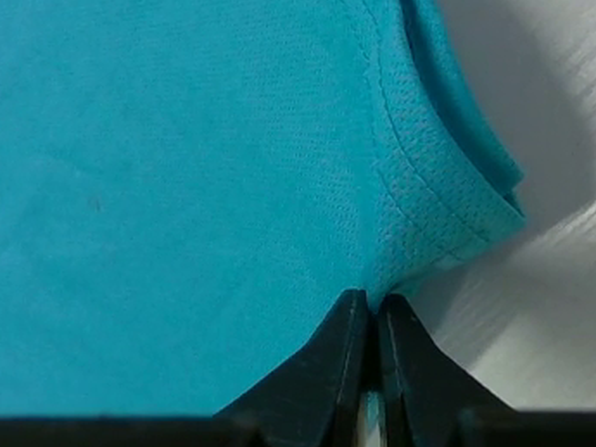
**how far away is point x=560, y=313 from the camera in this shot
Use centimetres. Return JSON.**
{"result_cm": 15.1}

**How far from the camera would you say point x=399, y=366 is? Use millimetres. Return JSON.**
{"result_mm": 97}

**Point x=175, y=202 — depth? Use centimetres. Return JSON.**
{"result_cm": 23.4}

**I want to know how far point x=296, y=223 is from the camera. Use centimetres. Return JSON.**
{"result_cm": 20.2}

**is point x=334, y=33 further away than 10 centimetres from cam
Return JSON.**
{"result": true}

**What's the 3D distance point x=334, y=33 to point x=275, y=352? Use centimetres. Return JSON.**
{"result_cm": 9.9}

